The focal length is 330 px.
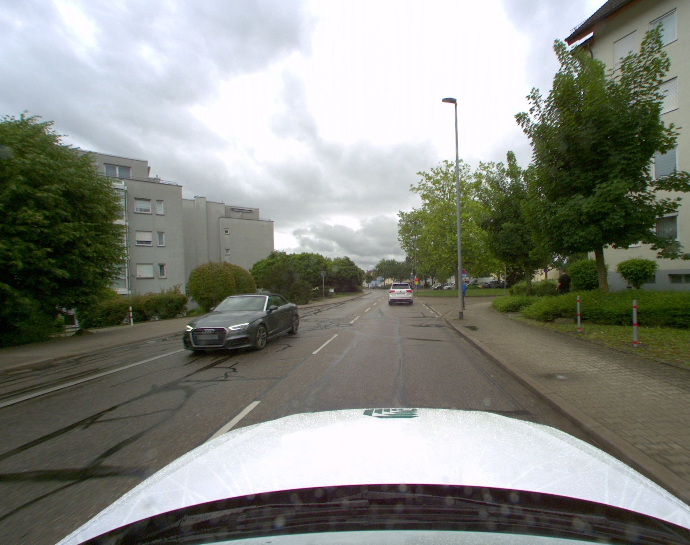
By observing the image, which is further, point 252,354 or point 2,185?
point 2,185

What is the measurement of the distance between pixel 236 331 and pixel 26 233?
7.83 metres

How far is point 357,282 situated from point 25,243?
168 feet

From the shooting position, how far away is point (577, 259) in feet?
45.6

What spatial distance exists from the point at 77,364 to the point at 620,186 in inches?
558

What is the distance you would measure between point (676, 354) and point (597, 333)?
2276 millimetres

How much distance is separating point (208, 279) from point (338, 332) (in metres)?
14.3

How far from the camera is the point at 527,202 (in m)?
10.6

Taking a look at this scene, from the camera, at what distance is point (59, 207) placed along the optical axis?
12148 millimetres

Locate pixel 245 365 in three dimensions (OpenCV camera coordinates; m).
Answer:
(-1.90, 1.82, 6.76)

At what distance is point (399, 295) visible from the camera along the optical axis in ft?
75.9

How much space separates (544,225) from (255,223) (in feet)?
142

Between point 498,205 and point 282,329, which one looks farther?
point 498,205

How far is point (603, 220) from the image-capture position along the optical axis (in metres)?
8.41

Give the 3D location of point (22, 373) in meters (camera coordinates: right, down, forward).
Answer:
(-6.87, 2.18, 8.04)

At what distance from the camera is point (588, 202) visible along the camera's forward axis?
28.1ft

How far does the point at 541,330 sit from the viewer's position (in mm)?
8505

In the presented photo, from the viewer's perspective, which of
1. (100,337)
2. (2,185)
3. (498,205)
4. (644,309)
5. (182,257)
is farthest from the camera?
(182,257)

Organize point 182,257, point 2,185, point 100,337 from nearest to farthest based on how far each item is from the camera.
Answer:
point 2,185
point 100,337
point 182,257

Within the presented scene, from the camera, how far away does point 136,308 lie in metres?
21.8

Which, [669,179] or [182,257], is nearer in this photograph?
[669,179]

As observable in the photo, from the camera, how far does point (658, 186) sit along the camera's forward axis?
26.7ft

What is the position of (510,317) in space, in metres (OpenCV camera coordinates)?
(6.21, 1.64, 11.60)
